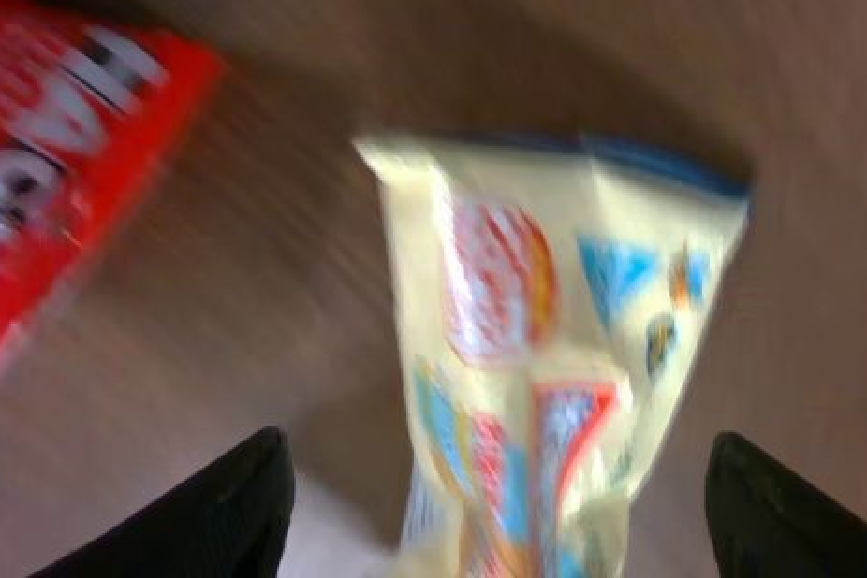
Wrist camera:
Operator: How far are the pincers' tips from the snack bag located at (562, 242) (meters)? Answer in JSON.
Robot: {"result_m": 0.085}
